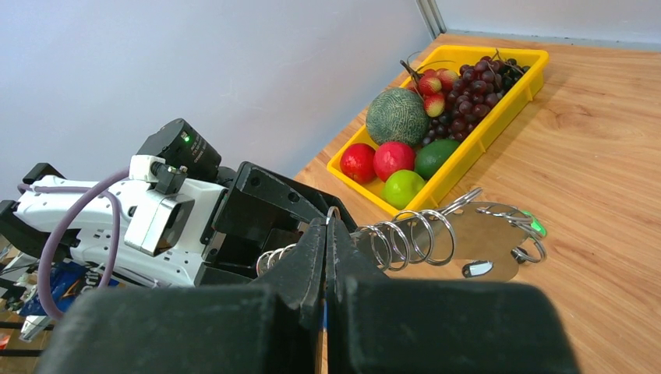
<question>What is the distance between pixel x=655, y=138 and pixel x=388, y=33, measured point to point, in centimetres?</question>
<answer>Approximately 60.0 centimetres.</answer>
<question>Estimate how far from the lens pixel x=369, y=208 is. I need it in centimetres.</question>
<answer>Maybe 64.3 centimetres.</answer>
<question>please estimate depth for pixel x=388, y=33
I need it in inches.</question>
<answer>I'd estimate 33.7 inches.</answer>
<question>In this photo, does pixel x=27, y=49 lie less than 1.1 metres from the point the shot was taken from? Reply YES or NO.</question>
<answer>YES</answer>
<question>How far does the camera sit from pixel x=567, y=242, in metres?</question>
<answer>Pixel x=567, y=242 sits about 0.416 metres away.</answer>
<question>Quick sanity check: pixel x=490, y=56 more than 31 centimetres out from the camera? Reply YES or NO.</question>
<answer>YES</answer>
